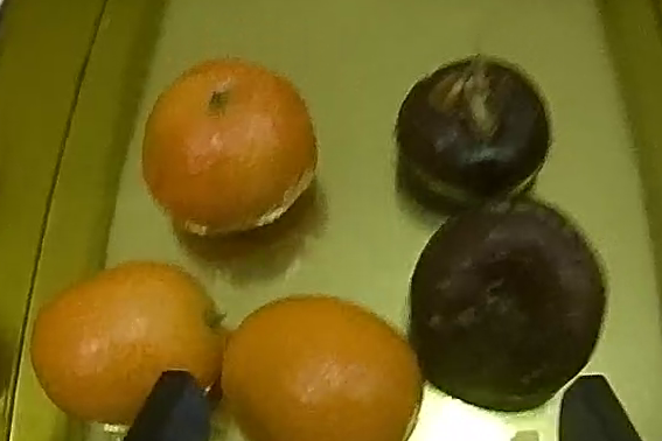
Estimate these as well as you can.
Give me the direct distance from the smaller tangerine at pixel x=133, y=323 to the dark brown fruit at pixel x=509, y=281. (Unit: m)
0.075 metres
Would a ruler show the dark brown fruit at pixel x=509, y=281 as wider than 0.019 metres?
yes
Estimate how far from the lens the smaller tangerine at pixel x=133, y=323 is. (Unit: m)
0.134 metres
